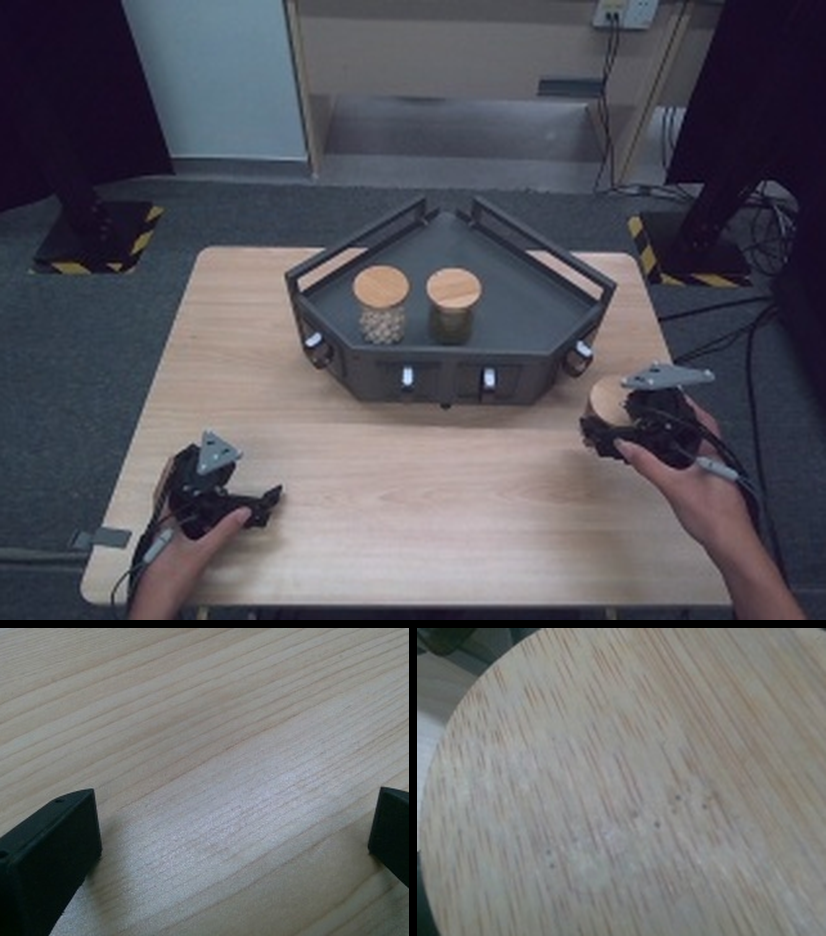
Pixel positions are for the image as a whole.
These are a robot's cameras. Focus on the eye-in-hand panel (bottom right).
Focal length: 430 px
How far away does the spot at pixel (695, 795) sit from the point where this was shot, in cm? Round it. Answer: 6 centimetres
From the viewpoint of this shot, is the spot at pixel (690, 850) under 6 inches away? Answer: Yes
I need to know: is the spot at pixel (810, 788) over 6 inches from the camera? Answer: No
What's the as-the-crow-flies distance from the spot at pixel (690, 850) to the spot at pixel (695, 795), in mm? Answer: 9 millimetres
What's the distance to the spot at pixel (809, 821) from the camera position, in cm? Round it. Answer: 6 centimetres
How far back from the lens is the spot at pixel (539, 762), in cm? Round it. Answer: 7 centimetres
